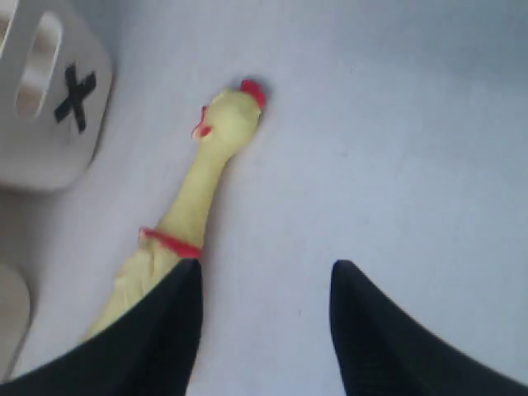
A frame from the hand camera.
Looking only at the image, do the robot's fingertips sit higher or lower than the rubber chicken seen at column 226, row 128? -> In the image, the robot's fingertips appear lower than the rubber chicken seen at column 226, row 128.
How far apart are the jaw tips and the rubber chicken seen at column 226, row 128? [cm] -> Around 23.5 centimetres to the rubber chicken seen at column 226, row 128.
